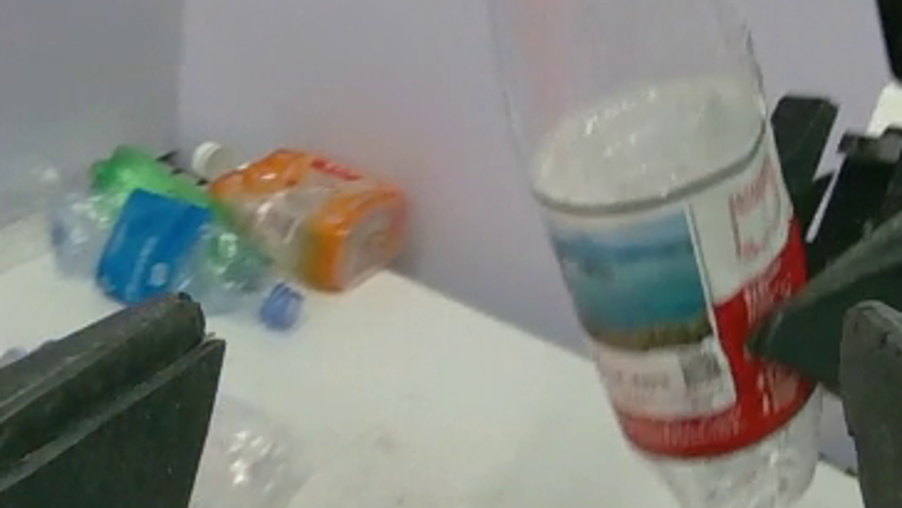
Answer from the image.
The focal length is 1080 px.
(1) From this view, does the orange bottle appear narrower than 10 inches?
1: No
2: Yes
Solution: 2
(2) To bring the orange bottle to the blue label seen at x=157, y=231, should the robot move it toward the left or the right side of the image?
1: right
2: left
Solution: 2
